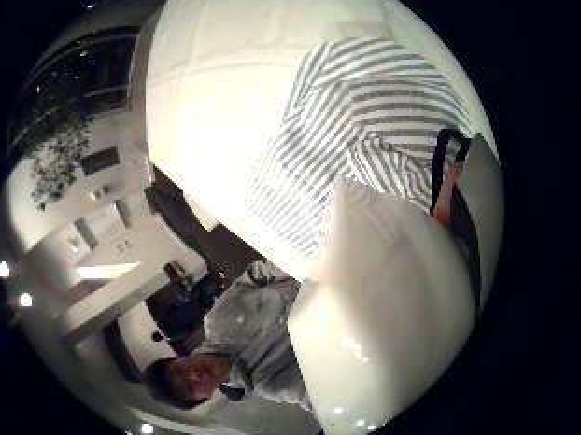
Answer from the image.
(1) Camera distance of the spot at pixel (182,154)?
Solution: 34.6 centimetres, roughly.
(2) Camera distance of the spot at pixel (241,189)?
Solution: 30.8 centimetres, roughly.
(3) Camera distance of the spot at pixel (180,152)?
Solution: 34.6 centimetres, roughly.
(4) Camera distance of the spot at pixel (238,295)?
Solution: 54.0 centimetres, roughly.
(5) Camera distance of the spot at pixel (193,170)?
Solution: 35.7 centimetres, roughly.
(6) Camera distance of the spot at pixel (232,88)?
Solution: 19.8 centimetres, roughly.
